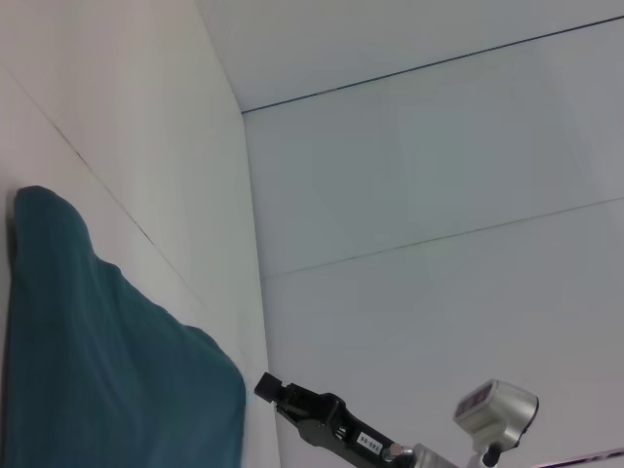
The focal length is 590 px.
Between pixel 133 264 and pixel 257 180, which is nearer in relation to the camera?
pixel 133 264

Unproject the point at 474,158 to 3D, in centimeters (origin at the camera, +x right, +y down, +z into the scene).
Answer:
(29.1, -13.6, 102.8)

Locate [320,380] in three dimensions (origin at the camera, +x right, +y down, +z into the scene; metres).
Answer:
(0.022, 0.218, 0.903)

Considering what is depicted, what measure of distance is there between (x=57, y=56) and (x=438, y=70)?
842mm

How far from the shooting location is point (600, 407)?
2.635ft

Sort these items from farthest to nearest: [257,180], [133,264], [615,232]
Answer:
[257,180] > [615,232] > [133,264]

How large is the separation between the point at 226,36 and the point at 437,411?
705 mm

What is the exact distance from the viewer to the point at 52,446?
12.41 inches

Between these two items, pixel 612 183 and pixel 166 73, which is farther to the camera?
pixel 612 183

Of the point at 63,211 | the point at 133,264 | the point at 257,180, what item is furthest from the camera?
the point at 257,180

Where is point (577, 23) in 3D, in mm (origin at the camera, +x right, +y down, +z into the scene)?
(501, -394, 1104)

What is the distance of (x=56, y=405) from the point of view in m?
0.327

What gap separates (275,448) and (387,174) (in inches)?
19.64

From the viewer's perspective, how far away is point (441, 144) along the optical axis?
105.8 centimetres

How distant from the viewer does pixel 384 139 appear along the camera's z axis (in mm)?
1092

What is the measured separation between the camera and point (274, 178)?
43.95 inches

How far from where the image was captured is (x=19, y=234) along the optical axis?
0.333 meters

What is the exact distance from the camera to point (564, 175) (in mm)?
975

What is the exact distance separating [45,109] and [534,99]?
0.887m

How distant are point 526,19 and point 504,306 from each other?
0.546 m

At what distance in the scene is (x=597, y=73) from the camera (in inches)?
41.57

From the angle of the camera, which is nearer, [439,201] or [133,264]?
[133,264]

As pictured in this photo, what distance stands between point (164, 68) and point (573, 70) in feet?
2.432
